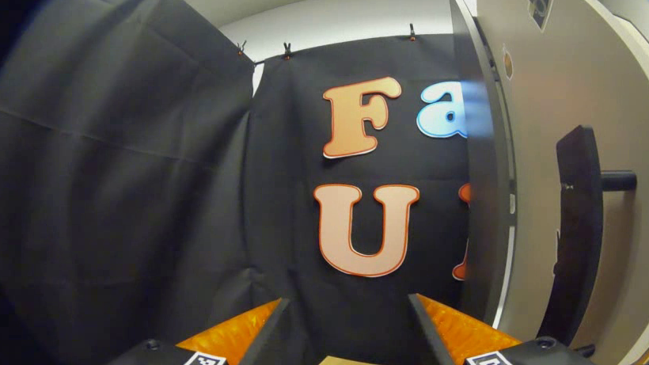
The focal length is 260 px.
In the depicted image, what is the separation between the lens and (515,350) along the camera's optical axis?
2.05 inches

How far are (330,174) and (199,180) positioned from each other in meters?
0.407

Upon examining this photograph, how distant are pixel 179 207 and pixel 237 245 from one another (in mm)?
244

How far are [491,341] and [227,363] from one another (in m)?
0.110

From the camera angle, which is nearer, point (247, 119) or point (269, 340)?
point (269, 340)

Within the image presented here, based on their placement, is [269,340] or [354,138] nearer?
[269,340]

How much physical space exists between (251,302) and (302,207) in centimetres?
41.1

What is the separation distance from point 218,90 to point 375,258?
80.8 centimetres

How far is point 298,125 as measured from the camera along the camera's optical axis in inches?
34.09

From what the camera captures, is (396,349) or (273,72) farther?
(273,72)

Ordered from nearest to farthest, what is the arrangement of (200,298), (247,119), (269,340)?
(269,340), (200,298), (247,119)

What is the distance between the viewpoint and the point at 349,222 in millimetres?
749

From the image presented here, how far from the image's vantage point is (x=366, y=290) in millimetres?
713

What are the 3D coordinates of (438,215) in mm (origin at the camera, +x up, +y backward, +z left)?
(-105, -643, -314)

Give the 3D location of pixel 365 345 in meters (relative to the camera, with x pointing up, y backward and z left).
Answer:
(-0.645, -0.704, -0.125)

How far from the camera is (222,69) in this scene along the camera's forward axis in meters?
0.789

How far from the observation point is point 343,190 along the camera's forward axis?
764mm

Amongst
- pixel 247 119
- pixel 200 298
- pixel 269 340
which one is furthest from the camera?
pixel 247 119

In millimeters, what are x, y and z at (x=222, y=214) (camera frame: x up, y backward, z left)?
(-115, -755, 325)

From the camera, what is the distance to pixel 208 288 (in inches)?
25.94

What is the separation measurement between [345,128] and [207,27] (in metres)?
0.662

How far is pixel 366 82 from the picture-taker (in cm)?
79.3

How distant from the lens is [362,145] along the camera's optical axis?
762 millimetres
